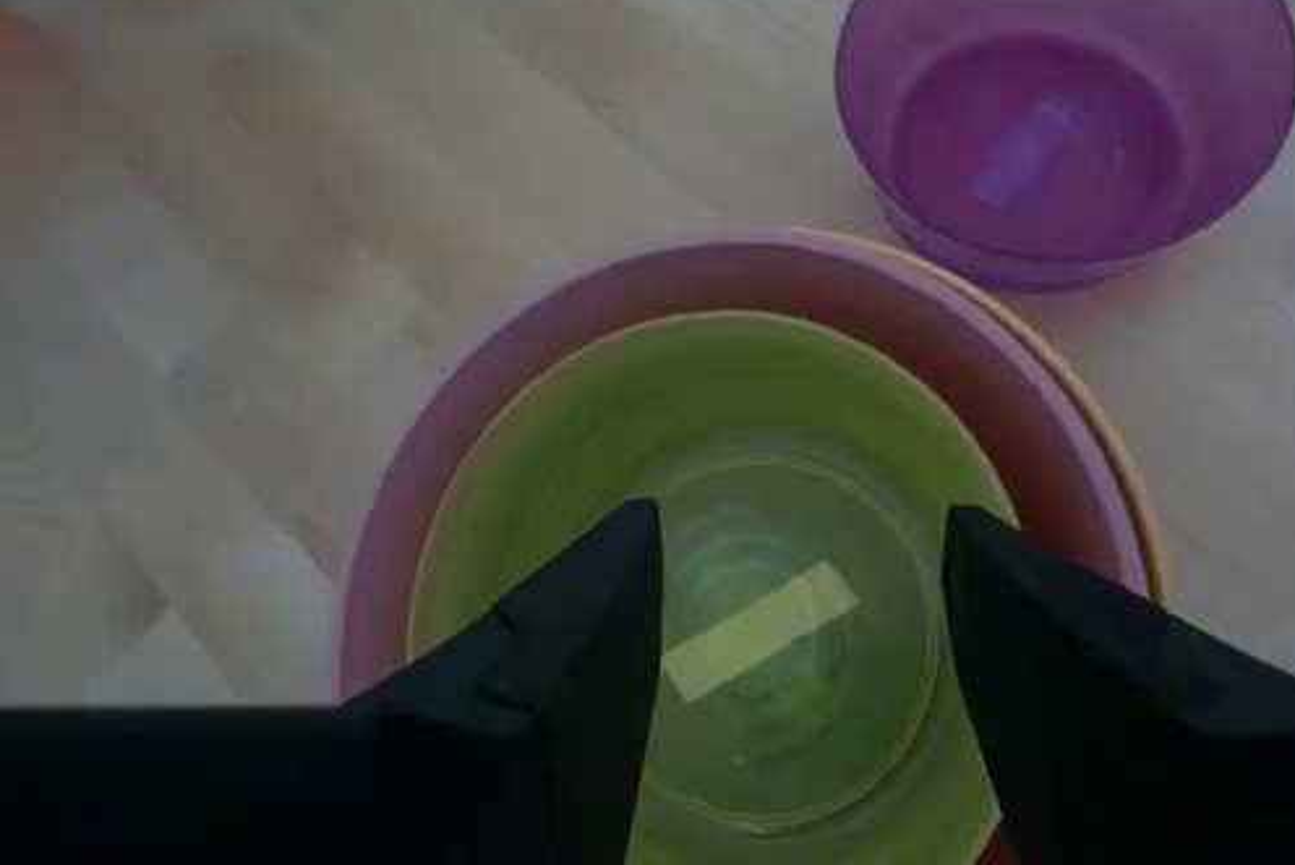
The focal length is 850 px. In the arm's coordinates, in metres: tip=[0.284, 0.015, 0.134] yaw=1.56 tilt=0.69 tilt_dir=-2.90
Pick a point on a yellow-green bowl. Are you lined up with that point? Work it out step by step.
Yellow-green bowl: at (708, 565)
Going straight down, the gripper lands at: (833, 594)
Offset right in the image ≈ -0.027 m
Offset up in the image ≈ 0.007 m
Image right, in the arm's axes = (cos(yaw), sin(yaw)) = (cos(1.56), sin(1.56)) = (0.011, 1.000)
Image up, in the arm's axes = (-sin(yaw), cos(yaw)) = (-1.000, 0.011)
Move = offset right × image right + offset up × image up = -0.027 × (0.011, 1.000) + 0.007 × (-1.000, 0.011) = (-0.007, -0.027) m
Target = tip + move = (0.284, 0.015) + (-0.007, -0.027) = (0.277, -0.012) m
Distance to move = √((-0.007)² + (-0.027)²) = 0.028 m
Lined up (within 0.02 m)? 0.028 ≥ 0.02, so no
